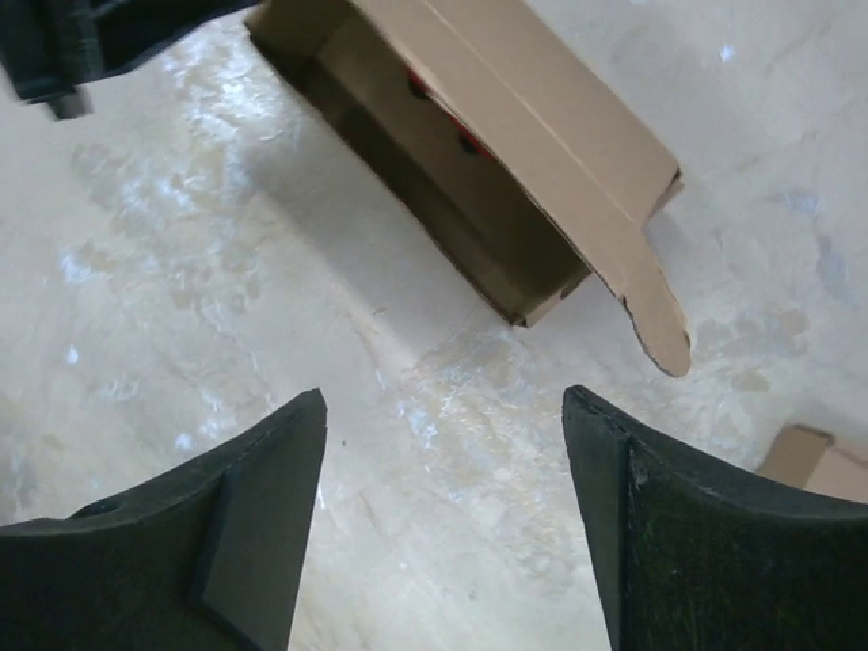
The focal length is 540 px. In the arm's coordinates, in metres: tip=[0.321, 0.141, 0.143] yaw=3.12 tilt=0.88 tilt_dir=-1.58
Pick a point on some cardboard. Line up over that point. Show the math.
Cardboard: at (811, 460)
Spot straight below the gripper: (446, 360)
Gap right in the picture: about 0.174 m
Gap up in the picture: about -0.047 m
Picture right, in the arm's axes = (cos(yaw), sin(yaw)) = (cos(3.12), sin(3.12)) = (-1.000, 0.022)
Picture up, in the arm's axes = (-sin(yaw), cos(yaw)) = (-0.022, -1.000)
Move = gap right * picture right + gap up * picture up = 0.174 * (-1.000, 0.022) + (-0.047) * (-0.022, -1.000) = (-0.173, 0.051) m
New position = tip + move = (0.321, 0.141) + (-0.173, 0.051) = (0.148, 0.192) m
Length of the move = sqrt((-0.173)^2 + 0.051^2) = 0.180 m
Lined up to begin with (within 0.02 m)? 0.180 >= 0.02, so no
